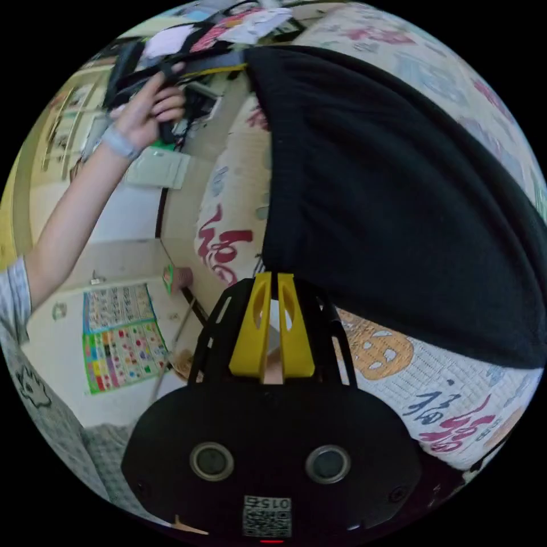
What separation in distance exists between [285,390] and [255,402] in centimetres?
1.1

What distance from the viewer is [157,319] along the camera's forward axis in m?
1.24

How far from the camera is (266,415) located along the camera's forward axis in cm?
4.0

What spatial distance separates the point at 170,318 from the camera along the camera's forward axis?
1300 mm

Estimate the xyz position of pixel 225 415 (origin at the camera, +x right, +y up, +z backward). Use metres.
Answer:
(-0.015, -0.045, -0.040)

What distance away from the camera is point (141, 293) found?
54.18 inches

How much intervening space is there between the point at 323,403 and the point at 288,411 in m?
0.01

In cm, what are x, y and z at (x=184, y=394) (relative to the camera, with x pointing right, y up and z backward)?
(-3.2, -4.2, -4.4)

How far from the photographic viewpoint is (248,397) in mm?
45

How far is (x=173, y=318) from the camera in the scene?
1.31m

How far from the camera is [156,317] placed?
4.124ft

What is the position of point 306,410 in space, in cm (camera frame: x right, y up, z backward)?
(1.1, -4.3, -4.1)

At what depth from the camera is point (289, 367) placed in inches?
2.40

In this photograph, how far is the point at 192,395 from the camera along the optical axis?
0.04 m
